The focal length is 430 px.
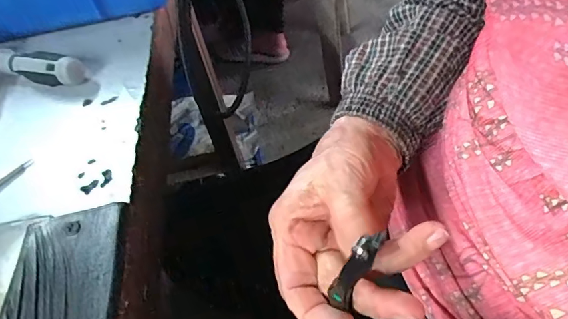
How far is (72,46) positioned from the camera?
37.9 cm

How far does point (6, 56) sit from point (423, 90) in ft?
1.033

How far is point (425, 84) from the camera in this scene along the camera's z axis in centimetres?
29.6

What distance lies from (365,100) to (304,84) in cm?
111.8

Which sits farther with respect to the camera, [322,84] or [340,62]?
[322,84]

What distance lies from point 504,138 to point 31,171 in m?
0.276

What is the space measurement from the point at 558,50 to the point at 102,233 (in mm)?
224

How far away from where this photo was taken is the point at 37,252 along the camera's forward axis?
21.4 cm

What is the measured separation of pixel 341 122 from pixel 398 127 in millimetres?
41

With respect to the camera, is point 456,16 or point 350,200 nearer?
point 350,200

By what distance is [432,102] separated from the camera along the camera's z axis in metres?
0.300

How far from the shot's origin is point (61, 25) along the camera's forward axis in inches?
15.28

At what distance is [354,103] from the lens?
0.964 ft

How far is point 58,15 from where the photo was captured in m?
0.379

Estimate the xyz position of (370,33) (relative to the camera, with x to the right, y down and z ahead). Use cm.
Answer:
(30.7, -44.7, 147.2)

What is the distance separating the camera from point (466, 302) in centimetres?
27.0

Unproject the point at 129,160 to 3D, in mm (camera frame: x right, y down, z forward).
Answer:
(-92, 0, 264)

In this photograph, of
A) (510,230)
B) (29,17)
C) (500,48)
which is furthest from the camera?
(29,17)

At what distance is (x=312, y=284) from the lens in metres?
0.232

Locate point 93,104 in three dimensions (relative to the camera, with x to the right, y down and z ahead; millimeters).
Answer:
(-134, -40, 311)

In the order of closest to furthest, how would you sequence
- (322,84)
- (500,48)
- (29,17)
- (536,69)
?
(536,69)
(500,48)
(29,17)
(322,84)

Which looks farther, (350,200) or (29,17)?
(29,17)

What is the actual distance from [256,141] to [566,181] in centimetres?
93.4
